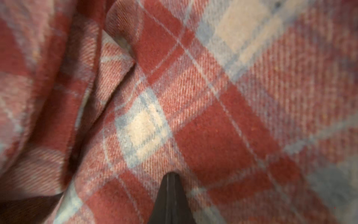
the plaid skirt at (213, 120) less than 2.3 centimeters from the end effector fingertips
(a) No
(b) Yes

a

